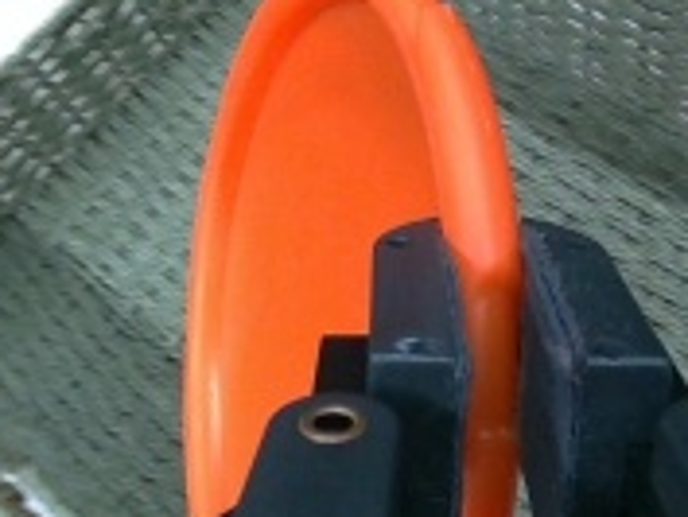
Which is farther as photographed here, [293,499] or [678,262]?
[678,262]

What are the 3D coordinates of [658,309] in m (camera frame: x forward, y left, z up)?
(0.311, -0.118, -0.019)

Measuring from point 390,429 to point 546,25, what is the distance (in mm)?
302

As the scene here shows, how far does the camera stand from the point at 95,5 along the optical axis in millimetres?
375

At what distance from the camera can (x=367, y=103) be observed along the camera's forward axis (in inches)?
7.21

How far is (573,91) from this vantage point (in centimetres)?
35.7

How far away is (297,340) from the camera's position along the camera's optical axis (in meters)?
0.208

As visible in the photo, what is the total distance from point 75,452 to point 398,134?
234mm

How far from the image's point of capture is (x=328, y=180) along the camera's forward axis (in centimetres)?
19.6

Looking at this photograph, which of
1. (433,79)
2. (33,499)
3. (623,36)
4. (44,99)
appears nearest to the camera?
(433,79)

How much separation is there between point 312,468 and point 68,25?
349 millimetres

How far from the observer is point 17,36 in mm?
470

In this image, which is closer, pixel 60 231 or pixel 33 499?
pixel 33 499

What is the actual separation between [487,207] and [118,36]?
338 mm

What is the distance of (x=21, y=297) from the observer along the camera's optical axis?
0.388 meters

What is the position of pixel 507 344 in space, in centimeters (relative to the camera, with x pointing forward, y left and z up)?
(9.0, -1.8, -0.9)

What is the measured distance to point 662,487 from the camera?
66 millimetres

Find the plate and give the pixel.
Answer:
[324, 227]
